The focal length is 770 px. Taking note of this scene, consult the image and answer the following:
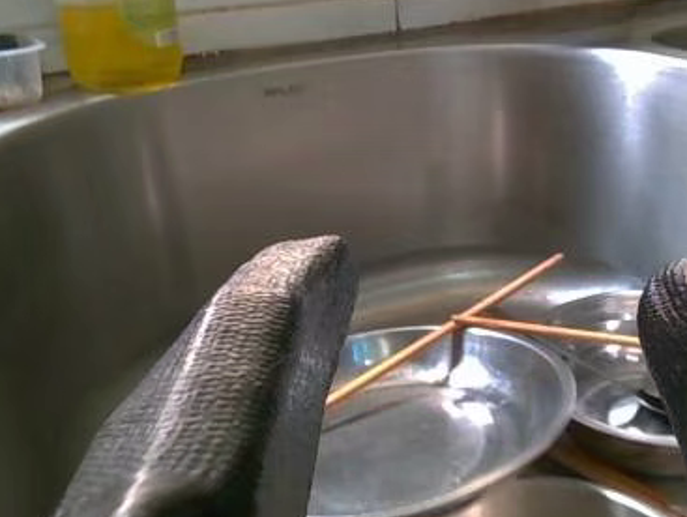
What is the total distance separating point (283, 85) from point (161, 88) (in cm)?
8.3

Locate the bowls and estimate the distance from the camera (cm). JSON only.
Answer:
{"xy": [433, 407], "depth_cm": 42.6}

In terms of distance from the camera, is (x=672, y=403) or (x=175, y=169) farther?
(x=175, y=169)

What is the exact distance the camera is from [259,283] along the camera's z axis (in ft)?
0.268

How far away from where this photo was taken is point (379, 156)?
22.23 inches

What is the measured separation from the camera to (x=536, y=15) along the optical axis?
63.4 centimetres

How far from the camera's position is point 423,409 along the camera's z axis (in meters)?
0.425

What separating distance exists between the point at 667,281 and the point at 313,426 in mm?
48

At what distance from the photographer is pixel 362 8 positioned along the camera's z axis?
595 millimetres

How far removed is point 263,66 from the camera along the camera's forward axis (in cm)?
53.2

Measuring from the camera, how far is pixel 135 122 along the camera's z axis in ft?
1.598

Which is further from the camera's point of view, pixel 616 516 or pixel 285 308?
pixel 616 516

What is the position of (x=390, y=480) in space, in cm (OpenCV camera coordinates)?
(2.4, 10.8, 38.2)

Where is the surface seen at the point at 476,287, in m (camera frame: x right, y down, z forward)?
(0.100, 0.021, 0.566)

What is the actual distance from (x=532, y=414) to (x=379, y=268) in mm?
214

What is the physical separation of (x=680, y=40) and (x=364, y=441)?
43.8 centimetres

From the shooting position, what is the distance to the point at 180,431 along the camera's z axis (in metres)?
0.064

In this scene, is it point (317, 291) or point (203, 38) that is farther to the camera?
point (203, 38)
